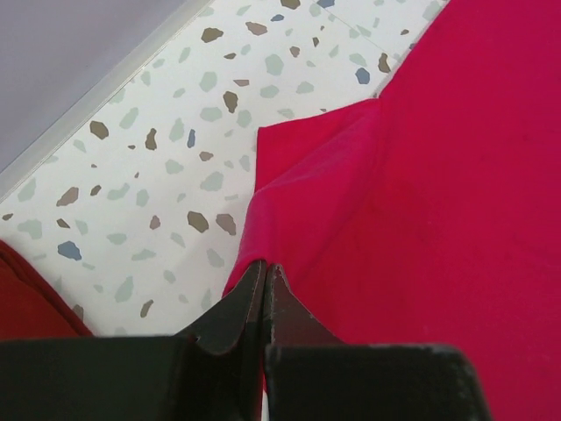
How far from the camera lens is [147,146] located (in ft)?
0.927

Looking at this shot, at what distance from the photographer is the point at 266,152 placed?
27.5cm

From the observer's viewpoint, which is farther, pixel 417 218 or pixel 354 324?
pixel 417 218

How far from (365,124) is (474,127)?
0.092m

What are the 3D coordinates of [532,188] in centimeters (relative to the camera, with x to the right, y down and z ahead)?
(19.2, -2.0, 26.3)

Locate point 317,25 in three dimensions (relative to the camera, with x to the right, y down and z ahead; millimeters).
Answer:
(28, -167, 302)

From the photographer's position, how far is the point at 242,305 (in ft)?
0.311

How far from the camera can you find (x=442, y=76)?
0.284 meters

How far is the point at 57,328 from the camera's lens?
0.770ft

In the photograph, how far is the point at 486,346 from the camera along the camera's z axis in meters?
0.238

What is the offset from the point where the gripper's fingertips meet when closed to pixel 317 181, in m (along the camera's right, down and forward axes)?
(0.028, -0.044, 0.066)

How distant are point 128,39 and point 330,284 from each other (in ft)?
0.910

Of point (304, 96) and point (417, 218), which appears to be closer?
point (417, 218)

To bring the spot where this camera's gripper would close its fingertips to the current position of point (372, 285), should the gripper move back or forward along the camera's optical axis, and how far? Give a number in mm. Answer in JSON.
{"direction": "forward", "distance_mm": 98}

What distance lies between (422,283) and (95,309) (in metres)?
0.244

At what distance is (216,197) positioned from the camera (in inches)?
10.68

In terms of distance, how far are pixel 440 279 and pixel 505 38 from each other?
21.7 centimetres

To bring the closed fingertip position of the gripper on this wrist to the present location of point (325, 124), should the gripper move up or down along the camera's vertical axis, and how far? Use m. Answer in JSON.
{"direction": "up", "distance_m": 0.097}

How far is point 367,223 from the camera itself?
0.841 feet

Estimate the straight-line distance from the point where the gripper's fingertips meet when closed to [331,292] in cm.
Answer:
10.4

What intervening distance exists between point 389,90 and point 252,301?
0.245 metres

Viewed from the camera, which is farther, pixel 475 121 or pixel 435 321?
pixel 475 121

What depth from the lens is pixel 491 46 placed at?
0.289 meters

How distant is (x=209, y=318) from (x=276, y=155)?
0.201 metres

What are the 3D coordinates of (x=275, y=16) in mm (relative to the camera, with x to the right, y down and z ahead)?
(-9, -178, 306)
